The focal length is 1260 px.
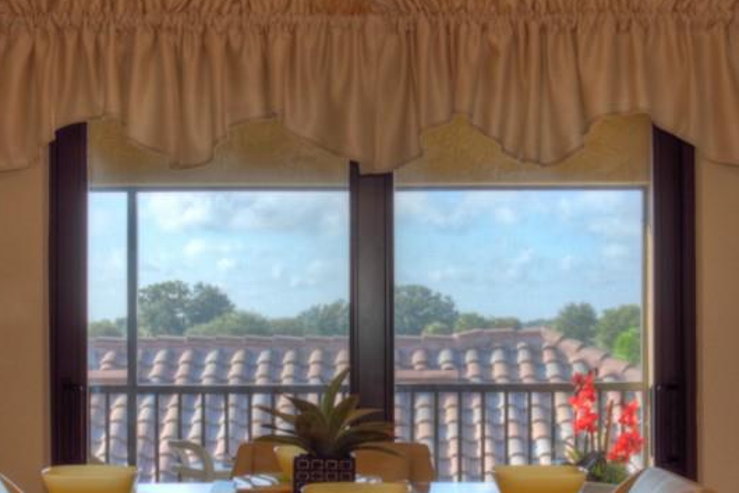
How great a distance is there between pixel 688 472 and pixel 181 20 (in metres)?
2.03

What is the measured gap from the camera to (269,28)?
148 inches

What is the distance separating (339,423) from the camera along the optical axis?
8.27 feet

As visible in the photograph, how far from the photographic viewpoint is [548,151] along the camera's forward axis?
3.76 meters

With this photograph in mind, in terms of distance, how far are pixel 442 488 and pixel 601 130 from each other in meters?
1.48

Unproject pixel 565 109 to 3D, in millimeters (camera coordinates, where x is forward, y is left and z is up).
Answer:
(3751, -577, 402)

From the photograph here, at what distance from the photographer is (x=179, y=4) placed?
12.3 feet

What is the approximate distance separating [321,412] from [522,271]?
5.02ft

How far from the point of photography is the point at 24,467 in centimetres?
371

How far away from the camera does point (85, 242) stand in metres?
3.87

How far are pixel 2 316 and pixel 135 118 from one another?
717mm

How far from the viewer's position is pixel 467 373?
392 centimetres

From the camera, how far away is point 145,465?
13.0 feet

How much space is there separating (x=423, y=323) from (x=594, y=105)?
84cm

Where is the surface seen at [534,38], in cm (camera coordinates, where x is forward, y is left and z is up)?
(378, -49, 62)

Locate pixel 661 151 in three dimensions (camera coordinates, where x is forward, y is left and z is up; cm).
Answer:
(388, -89, 29)

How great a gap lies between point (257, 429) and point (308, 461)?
1.48m

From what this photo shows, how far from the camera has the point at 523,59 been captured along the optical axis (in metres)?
3.78
